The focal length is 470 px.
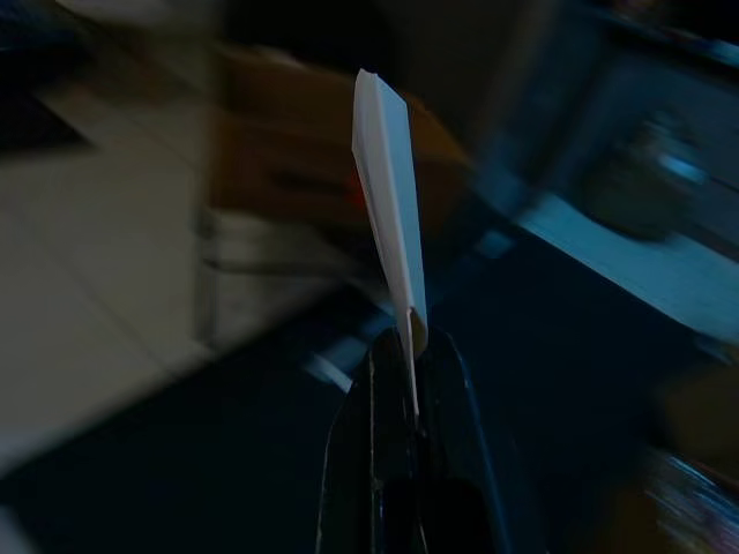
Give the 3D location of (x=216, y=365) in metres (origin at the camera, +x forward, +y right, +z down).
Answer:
(0.989, -0.324, 0.198)

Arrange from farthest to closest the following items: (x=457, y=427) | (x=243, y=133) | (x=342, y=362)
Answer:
(x=342, y=362), (x=243, y=133), (x=457, y=427)

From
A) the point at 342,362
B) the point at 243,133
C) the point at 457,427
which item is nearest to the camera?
the point at 457,427

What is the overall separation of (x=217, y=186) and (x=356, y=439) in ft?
2.696

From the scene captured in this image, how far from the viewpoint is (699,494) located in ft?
2.201

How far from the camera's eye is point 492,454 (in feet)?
0.222

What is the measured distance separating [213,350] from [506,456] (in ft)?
3.374

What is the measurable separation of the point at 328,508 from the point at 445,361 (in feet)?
0.097

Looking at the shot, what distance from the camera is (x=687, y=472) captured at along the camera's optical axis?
704 millimetres

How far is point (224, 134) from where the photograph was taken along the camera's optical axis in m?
0.792

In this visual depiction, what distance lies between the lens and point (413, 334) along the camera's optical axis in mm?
85

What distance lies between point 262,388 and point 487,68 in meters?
0.820

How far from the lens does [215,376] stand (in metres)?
0.966

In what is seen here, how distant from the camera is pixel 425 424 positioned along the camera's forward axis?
0.072 metres

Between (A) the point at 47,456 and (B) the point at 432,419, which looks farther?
(A) the point at 47,456

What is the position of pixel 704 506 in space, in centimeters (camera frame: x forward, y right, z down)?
(65.6, 46.5, 32.7)

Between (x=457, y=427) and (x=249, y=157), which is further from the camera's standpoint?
(x=249, y=157)

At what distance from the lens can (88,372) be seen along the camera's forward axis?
92.4 cm

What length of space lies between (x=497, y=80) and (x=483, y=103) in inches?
2.18

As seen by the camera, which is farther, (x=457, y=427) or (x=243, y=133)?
(x=243, y=133)

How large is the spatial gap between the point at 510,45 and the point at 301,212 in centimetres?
54.4

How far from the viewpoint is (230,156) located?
80.7cm

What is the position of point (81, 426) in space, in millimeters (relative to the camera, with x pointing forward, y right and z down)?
(845, -521, 280)
